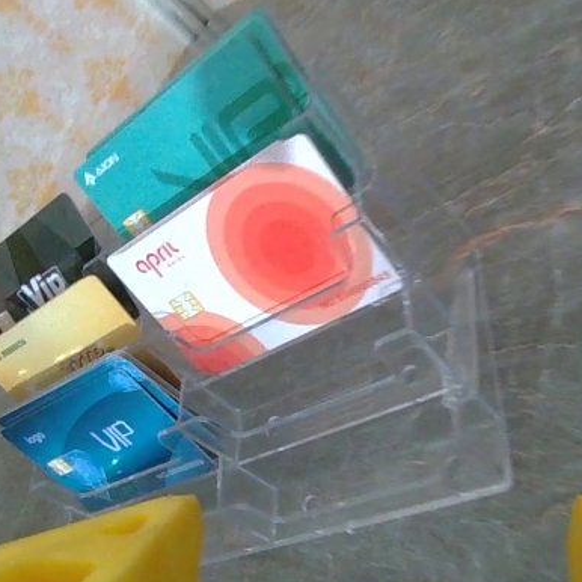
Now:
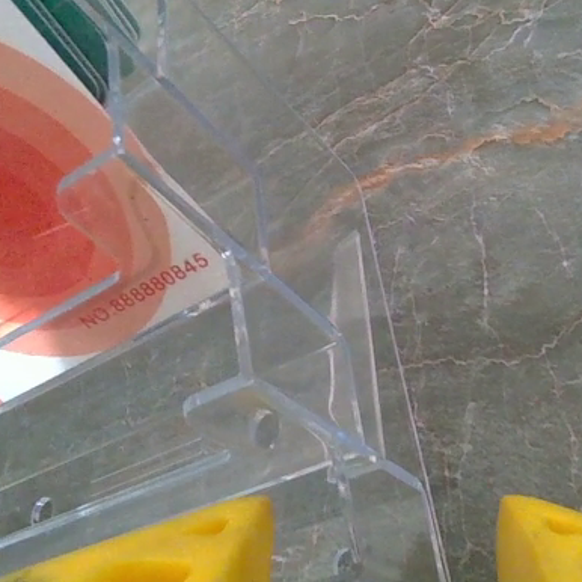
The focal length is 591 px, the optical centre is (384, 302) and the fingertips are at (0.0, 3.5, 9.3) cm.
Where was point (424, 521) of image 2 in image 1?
[499, 436]
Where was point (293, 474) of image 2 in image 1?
[423, 397]
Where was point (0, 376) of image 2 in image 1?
[270, 335]
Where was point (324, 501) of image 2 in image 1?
[441, 419]
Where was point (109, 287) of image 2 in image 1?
[338, 286]
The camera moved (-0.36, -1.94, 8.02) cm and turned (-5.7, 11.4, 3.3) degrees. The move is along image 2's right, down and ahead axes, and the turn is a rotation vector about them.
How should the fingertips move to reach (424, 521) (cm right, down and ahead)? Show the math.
Same point in image 1: (499, 436)
Lens distortion: small
Without the rotation = (499, 436) rotated by (5.7, -11.4, -3.3) degrees = (385, 370)
Parallax in y = 370 − 521 = -151 px
Pixels from centre = 370 − 302 = 68 px
Depth = (focal length × move down − pixels from centre × move ahead) ÷ parallax = (591 × (-1.94) − 68 × 8.02) ÷ (-151) = (-1146.54 − 545.36) ÷ (-151) = -1691.9 ÷ (-151) = 11.2 cm
Right of the camera = (x − centre x) × depth ÷ focal length = (424 − 384) × 11.2 ÷ 591 = 0.8 cm
Down from the camera = (y − centre y) × depth ÷ focal length = (521 − 302) × 11.2 ÷ 591 = 4.2 cm
From the fingertips = (right, down, depth) − fingertips = (0.8, 4.2, 11.2) − (0.0, 3.5, 9.3) = (0.8, 0.7, 1.9) cm
Is that point where the fingertips would close? maybe
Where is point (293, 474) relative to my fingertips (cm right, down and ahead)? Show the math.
Same point in image 1: (423, 397)
Lens distortion: small
Without the rotation = (423, 397) rotated by (5.7, -11.4, -3.3) degrees = (309, 339)
Parallax in y = 339 − 474 = -135 px
Pixels from centre = 339 − 302 = 37 px
Depth = (focal length × move down − pixels from centre × move ahead) ÷ parallax = (591 × (-1.94) − 37 × 8.02) ÷ (-135) = (-1146.54 − 296.74) ÷ (-135) = -1443.28 ÷ (-135) = 10.7 cm
Right of the camera = (x − centre x) × depth ÷ focal length = (293 − 384) × 10.7 ÷ 591 = -1.6 cm
Down from the camera = (y − centre y) × depth ÷ focal length = (474 − 302) × 10.7 ÷ 591 = 3.1 cm
From the fingertips = (right, down, depth) − fingertips = (-1.6, 3.1, 10.7) − (0.0, 3.5, 9.3) = (-1.6, -0.4, 1.4) cm
Is that point where the fingertips would close? maybe
